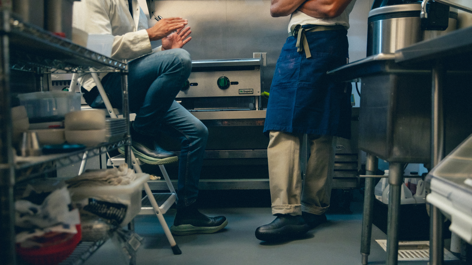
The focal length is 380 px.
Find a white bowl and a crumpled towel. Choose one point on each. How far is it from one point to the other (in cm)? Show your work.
White bowl: at (86, 137), depth ≈ 140.5 cm
Crumpled towel: at (104, 177), depth ≈ 151.6 cm
Gap in the image plane ≈ 16.6 cm
Depth gap = 151.6 − 140.5 = 11.1 cm
Straight-line distance = √(gap in the image plane² + depth gap²) = √(16.6² + 11.1²) = 20.0 cm
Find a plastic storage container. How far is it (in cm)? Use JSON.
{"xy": [49, 105], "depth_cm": 153.9}
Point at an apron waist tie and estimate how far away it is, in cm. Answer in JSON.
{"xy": [303, 37], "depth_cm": 213.3}
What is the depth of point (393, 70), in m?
1.478
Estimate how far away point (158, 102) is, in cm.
195.2
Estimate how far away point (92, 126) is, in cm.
143.7
